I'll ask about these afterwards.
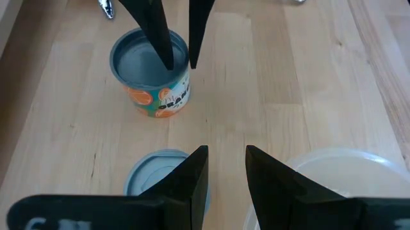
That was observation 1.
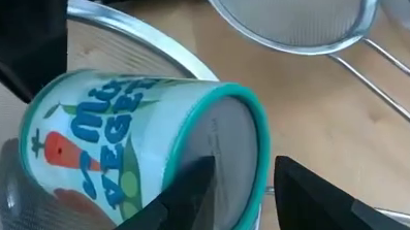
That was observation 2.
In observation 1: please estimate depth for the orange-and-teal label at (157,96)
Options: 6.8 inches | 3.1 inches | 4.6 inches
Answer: 6.8 inches
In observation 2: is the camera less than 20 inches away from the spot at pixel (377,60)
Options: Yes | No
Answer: Yes
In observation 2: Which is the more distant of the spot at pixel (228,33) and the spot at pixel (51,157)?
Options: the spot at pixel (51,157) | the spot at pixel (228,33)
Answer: the spot at pixel (228,33)
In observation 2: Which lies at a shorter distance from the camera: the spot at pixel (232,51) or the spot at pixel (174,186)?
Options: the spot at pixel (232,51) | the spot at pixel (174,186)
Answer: the spot at pixel (174,186)
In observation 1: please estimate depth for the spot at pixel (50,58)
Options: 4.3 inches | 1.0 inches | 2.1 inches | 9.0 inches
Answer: 9.0 inches
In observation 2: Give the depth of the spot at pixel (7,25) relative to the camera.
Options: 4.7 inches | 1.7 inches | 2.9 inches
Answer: 4.7 inches
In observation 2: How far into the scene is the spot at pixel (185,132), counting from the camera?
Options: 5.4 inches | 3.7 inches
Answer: 3.7 inches
